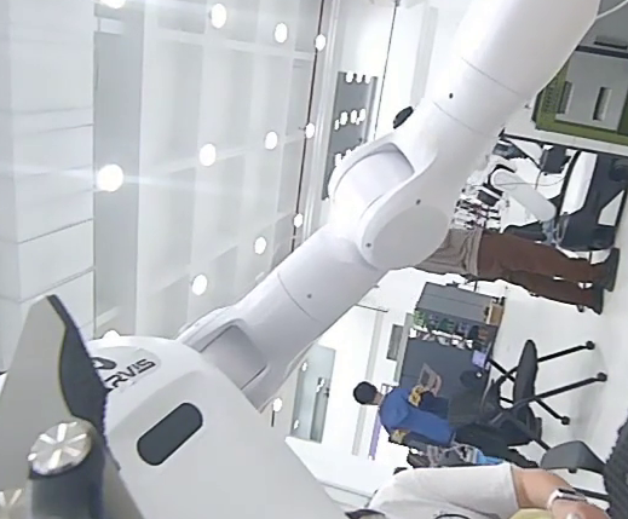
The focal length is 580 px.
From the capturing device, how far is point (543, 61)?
1.499ft

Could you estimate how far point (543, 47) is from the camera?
0.449m

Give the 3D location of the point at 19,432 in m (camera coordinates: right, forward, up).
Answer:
(-0.045, 0.091, -0.026)

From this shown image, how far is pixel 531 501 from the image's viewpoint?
106.8cm

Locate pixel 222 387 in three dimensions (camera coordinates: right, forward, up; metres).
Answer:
(-0.083, 0.504, -0.109)

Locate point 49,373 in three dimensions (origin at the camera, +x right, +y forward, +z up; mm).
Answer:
(-44, 97, -18)

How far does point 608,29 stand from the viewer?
5.813 feet

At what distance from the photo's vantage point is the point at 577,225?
3.269 metres

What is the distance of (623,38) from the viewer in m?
1.758

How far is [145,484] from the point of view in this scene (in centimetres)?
38.8

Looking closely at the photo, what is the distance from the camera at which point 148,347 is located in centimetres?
49.6

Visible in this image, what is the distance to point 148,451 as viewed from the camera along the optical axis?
408mm
